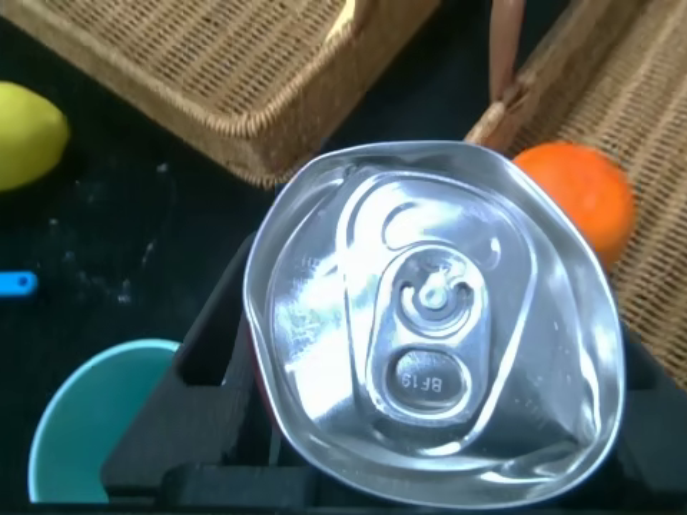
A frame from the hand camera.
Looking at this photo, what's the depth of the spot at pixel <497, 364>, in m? 0.078 m
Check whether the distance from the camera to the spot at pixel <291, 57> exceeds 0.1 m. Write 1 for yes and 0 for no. 1
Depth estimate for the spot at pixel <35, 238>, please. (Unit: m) 0.312 m
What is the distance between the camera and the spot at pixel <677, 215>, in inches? 10.4 in
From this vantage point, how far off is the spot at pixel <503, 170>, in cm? 8.6 cm
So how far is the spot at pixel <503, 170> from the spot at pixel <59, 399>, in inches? 7.0 in
